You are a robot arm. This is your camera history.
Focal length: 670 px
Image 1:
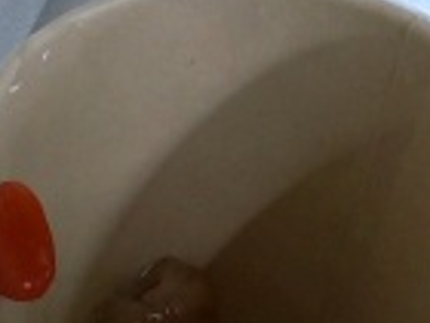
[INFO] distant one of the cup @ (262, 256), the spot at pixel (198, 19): cup @ (262, 256)
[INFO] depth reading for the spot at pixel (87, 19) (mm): 91
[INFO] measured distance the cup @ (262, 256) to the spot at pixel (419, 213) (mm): 46
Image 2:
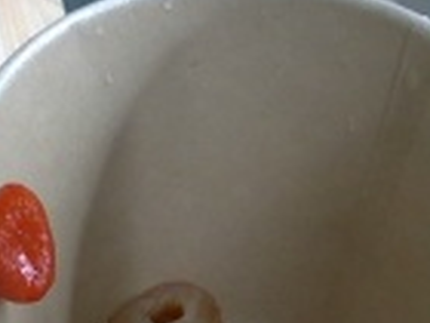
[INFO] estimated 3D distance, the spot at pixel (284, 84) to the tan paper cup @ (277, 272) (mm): 50
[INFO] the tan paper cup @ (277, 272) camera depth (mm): 146
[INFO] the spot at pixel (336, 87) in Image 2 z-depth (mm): 108
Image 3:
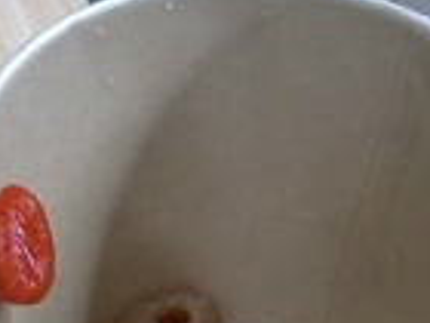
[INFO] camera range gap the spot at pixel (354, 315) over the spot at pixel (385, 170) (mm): 26
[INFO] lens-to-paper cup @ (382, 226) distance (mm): 119
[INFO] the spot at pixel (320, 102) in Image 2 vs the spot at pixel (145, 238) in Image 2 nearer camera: spot at pixel (320, 102) in Image 2
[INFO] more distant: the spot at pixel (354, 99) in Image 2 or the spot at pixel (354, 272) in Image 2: spot at pixel (354, 272) in Image 2
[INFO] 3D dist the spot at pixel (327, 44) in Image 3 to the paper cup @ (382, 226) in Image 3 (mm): 35
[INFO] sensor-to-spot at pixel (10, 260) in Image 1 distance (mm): 79
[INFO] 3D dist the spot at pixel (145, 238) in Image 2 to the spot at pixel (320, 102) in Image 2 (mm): 46
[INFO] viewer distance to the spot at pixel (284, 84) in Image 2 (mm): 113
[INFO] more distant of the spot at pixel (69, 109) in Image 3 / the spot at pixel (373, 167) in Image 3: spot at pixel (373, 167) in Image 3
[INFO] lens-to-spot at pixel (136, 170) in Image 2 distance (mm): 120
